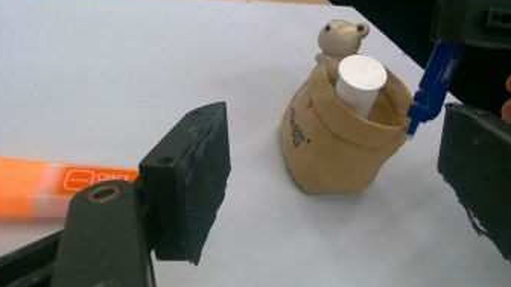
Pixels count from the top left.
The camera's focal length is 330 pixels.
Q1. How wide is the white cylinder where the fingers would close on it (meters)?
A1. 0.024 metres

Q2. Report the depth value at the orange marker. (Unit: meters)
A2. 0.154 metres

Q3. Could you work out the distance between the tan cloth pouch located at (336, 143) and the orange marker located at (40, 186) (meters)?
A3. 0.151 metres

